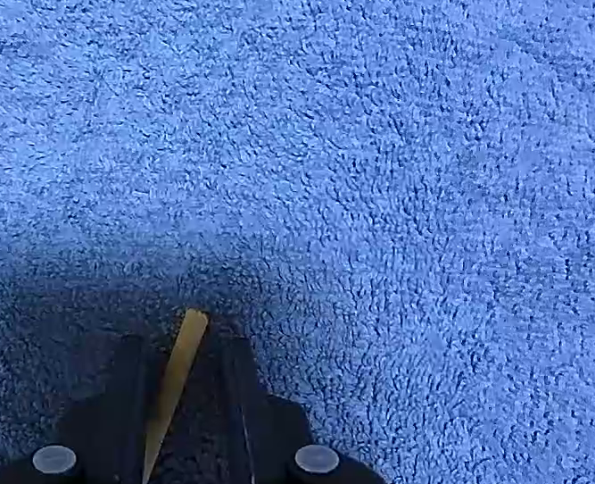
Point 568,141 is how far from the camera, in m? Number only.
0.152

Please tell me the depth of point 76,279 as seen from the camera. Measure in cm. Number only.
12.0

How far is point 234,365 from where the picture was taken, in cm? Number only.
10.6

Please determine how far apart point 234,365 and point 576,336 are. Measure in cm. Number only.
10.1

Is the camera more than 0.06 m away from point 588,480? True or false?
True.

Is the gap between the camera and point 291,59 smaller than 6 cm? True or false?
False.

